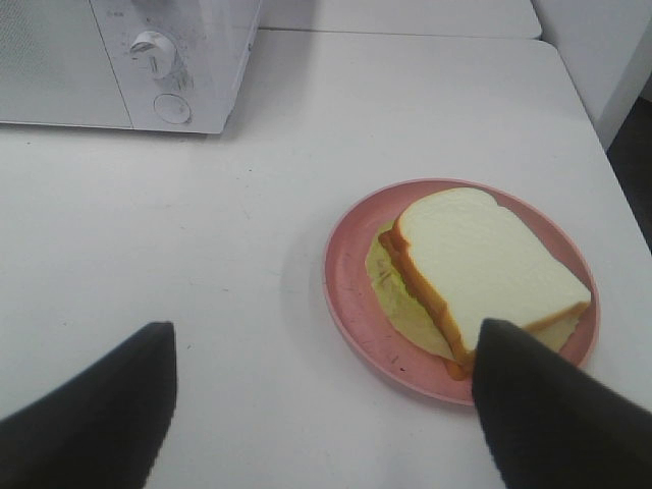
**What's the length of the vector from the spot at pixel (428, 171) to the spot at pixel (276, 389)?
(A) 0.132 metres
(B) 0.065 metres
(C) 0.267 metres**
C

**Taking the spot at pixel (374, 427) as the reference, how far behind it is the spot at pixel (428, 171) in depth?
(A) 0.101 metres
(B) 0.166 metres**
B

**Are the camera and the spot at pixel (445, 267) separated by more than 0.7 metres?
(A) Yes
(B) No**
B

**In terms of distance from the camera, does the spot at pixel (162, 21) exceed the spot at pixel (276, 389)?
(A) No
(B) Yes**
B

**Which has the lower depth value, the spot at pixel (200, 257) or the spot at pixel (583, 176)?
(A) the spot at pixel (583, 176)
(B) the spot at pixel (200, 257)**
B

